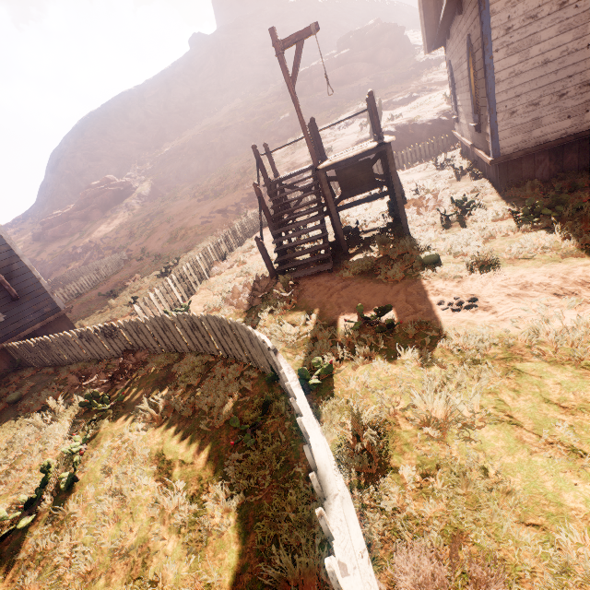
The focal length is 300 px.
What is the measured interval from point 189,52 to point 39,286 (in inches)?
2810

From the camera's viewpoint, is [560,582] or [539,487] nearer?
[560,582]

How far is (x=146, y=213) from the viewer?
3675 centimetres

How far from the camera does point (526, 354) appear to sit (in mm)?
3402

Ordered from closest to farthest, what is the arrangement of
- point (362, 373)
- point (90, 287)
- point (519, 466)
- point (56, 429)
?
point (519, 466), point (362, 373), point (56, 429), point (90, 287)

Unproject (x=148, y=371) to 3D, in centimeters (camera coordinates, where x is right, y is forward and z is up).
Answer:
(-327, 661, -172)

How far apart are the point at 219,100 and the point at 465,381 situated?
67476mm

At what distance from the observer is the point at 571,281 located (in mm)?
4184

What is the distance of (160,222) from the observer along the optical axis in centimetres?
3191

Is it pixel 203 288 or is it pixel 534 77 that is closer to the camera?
pixel 534 77

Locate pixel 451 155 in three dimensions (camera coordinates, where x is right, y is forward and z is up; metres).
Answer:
(7.95, 15.01, 7.11)

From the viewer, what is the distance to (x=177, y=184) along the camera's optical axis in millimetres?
42812

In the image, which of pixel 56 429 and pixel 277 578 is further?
pixel 56 429

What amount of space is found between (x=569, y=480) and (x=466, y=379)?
120 centimetres

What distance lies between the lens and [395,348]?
430 centimetres

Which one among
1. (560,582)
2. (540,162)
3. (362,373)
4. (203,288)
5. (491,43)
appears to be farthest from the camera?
(203,288)

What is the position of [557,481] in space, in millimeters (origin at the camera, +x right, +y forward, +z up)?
(2042, 2297, -1453)

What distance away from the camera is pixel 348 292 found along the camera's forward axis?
6258mm

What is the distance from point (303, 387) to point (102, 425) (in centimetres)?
386

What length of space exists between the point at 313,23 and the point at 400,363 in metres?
7.55

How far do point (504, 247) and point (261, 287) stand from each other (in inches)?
202

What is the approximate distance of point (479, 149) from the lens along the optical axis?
366 inches

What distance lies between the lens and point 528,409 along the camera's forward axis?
2.85 m
